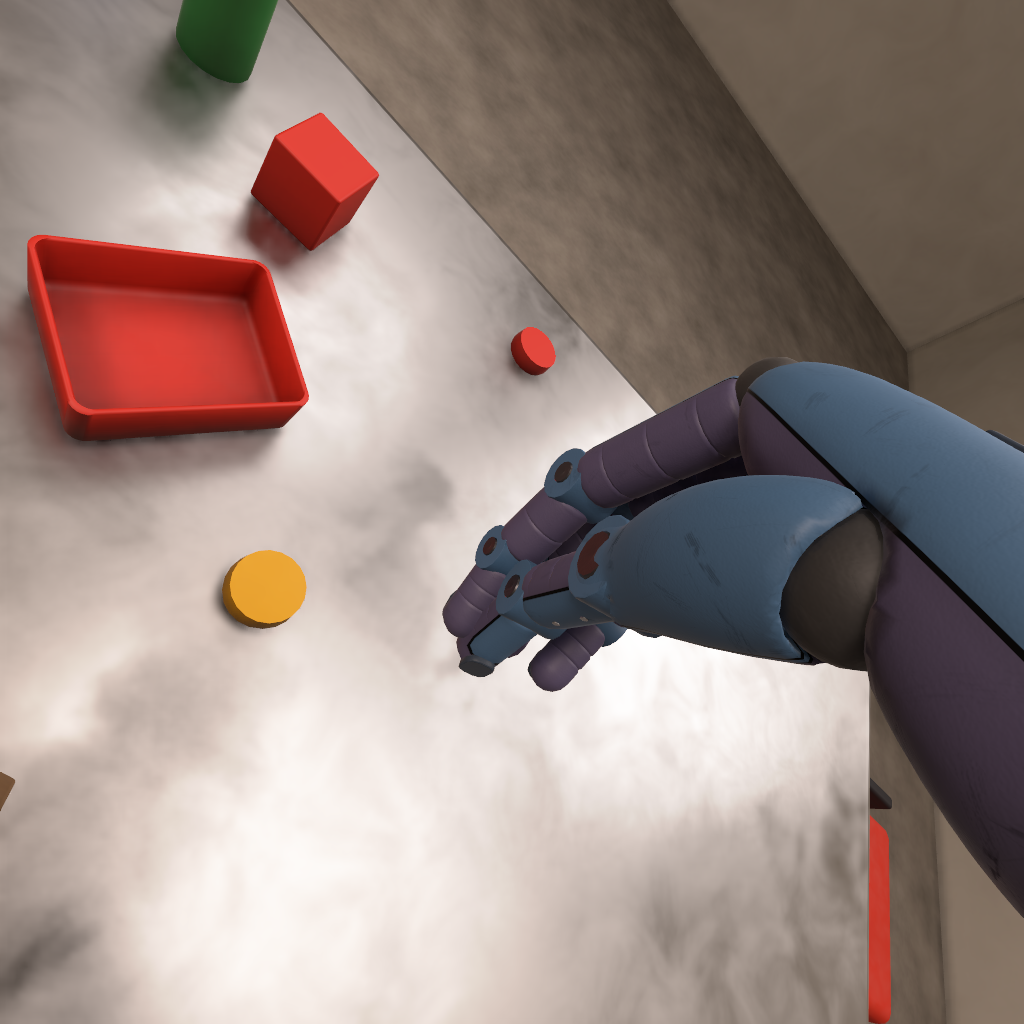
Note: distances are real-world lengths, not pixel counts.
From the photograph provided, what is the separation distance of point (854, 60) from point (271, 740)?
493.5 cm

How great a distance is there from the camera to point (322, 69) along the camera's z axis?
1.562ft

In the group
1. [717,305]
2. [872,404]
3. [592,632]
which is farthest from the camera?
[717,305]

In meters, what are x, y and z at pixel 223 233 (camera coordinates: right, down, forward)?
(-0.177, -0.171, 0.375)

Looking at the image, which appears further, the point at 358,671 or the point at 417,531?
the point at 417,531

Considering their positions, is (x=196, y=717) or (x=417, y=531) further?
(x=417, y=531)

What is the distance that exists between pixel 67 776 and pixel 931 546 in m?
0.31

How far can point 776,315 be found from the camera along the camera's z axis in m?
3.24

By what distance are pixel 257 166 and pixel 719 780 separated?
22.51 inches

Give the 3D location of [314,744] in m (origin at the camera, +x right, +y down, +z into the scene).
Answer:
(-0.101, 0.119, 0.312)

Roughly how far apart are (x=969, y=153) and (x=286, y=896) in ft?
16.98

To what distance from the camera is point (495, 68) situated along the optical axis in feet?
7.39

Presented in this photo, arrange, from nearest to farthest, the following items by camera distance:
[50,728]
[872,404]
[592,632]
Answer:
[872,404] < [592,632] < [50,728]

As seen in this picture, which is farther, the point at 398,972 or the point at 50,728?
the point at 398,972

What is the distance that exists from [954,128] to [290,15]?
4.78m

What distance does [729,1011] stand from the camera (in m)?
0.43

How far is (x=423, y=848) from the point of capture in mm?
330

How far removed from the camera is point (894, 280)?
14.554 ft

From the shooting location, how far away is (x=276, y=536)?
335 millimetres

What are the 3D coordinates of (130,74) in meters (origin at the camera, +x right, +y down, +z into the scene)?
(-0.232, -0.266, 0.370)

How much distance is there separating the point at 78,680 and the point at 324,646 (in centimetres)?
10.9

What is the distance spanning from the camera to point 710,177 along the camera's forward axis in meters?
3.29

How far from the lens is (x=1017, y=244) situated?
13.186 feet
